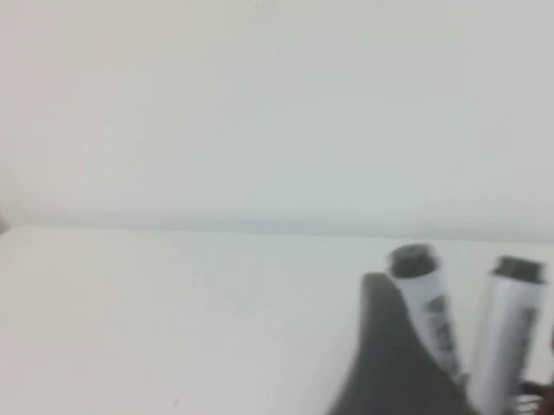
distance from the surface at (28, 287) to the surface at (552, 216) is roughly 54 centimetres
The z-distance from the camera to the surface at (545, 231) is 41 centimetres.
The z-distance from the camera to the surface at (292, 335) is 39 centimetres.
